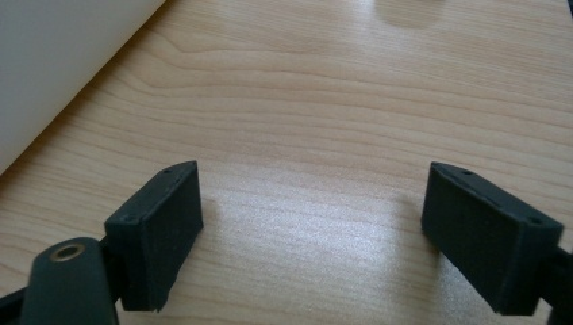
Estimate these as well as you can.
The actual distance between the point at (15, 213) and the point at (207, 215) is close to seven centimetres.
The estimated depth of the point at (207, 215) from the camera is ten centimetres.
From where the picture was taken, the point at (25, 270) is about ten centimetres away.
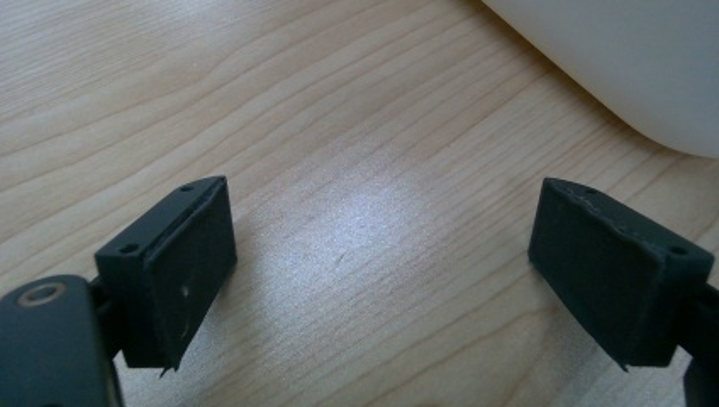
The actual distance between the point at (394, 85) and the point at (284, 105) is close to five centimetres.
The estimated depth of the point at (585, 107) from the camera is sixteen centimetres.
From where the picture was taken, the point at (606, 87) is about fifteen centimetres away.
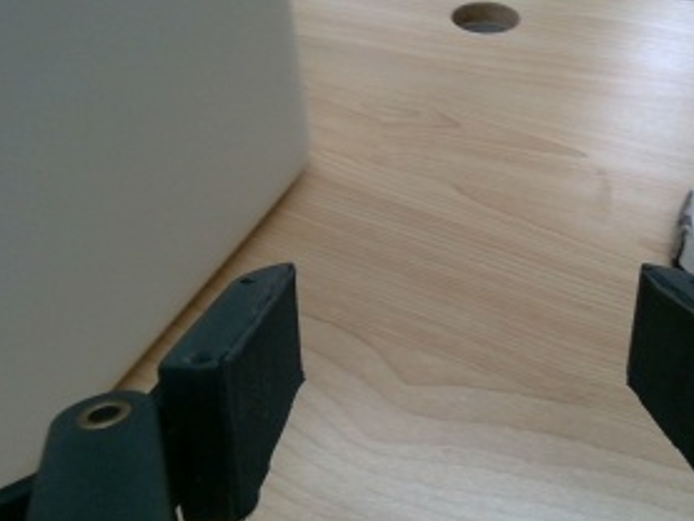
The actual distance between the point at (286, 61) and the point at (489, 136) is close to twelve centimetres.
The estimated depth of the point at (489, 136) from the camera is thirty centimetres.
From where the picture was taken, the point at (539, 354) is about twenty centimetres away.
